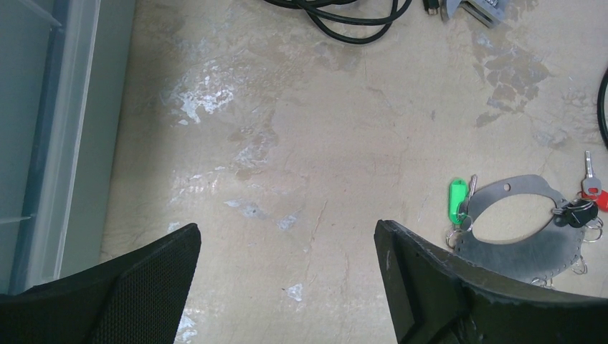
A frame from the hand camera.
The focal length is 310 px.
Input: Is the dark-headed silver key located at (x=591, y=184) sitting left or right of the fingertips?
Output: I'd say right.
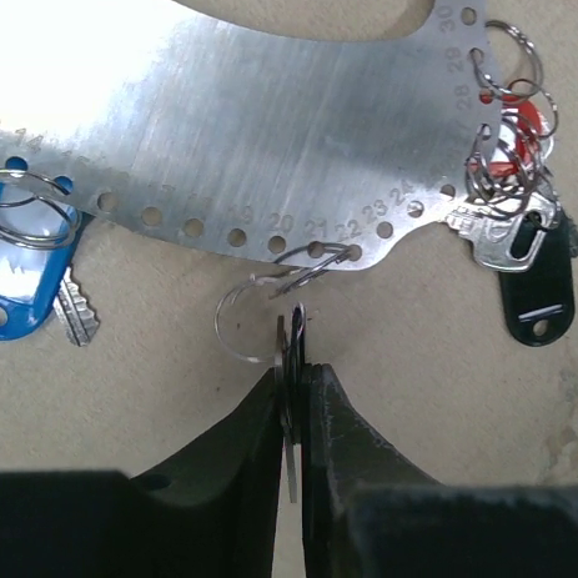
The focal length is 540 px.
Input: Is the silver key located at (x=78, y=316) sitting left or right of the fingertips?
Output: I'd say left.
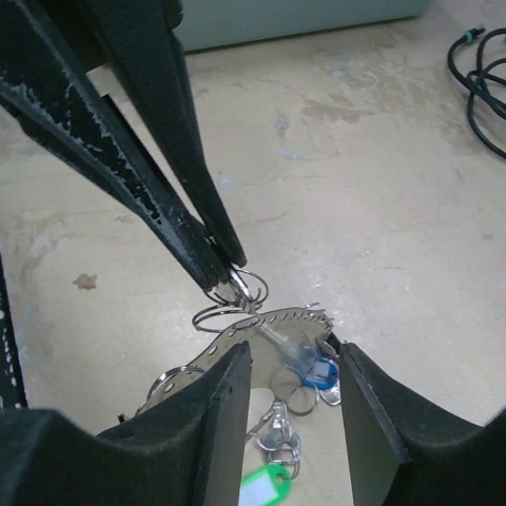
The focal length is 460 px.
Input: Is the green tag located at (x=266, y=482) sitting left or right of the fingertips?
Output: I'd say left.
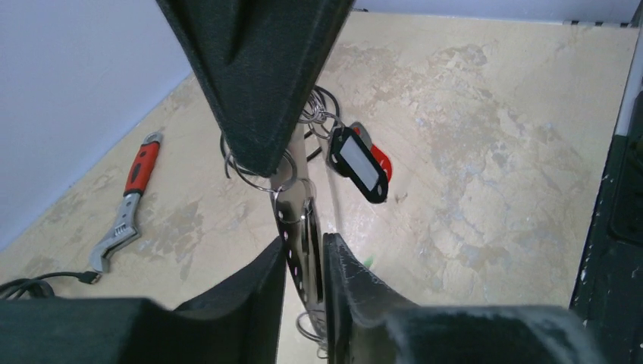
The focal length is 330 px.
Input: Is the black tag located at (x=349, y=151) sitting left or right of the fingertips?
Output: I'd say right.
